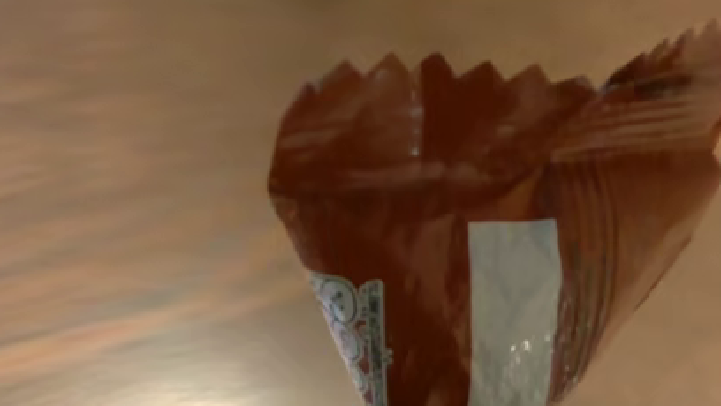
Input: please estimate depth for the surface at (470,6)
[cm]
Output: 28.0
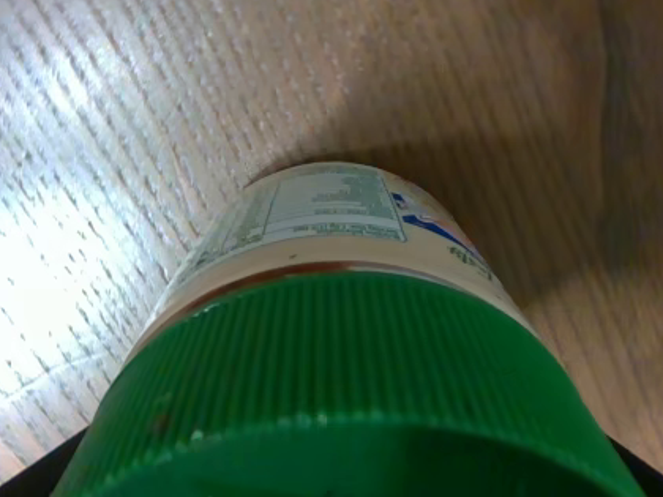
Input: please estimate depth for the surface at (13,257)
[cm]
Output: 12.2
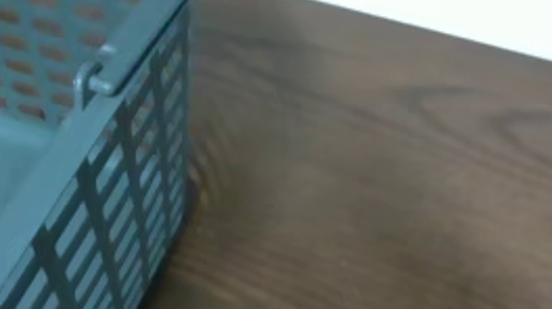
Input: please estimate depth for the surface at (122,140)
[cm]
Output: 32.1
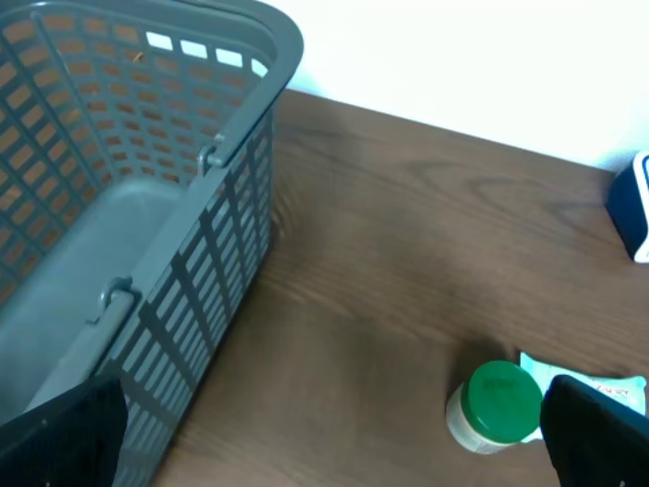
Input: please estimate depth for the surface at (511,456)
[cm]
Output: 42.6
